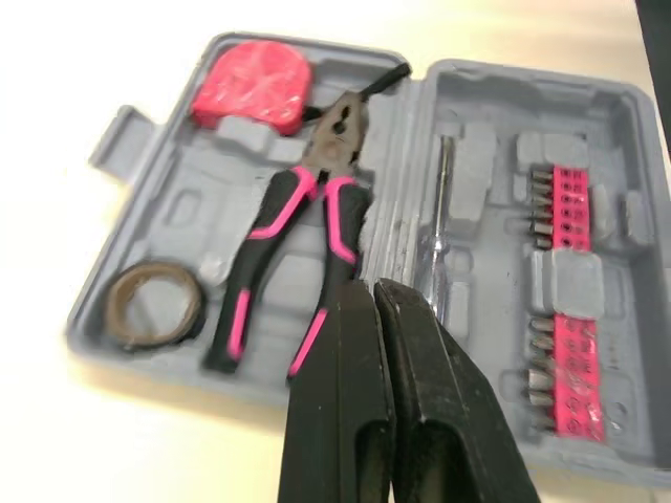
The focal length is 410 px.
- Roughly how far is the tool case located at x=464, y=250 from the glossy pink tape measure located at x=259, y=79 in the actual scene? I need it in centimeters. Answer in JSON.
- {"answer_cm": 14.1}
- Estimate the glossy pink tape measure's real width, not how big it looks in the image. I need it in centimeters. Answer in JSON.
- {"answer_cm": 5.8}
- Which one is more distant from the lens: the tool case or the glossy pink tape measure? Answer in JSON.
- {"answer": "glossy pink tape measure"}
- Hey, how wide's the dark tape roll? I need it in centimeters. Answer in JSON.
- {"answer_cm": 4.2}
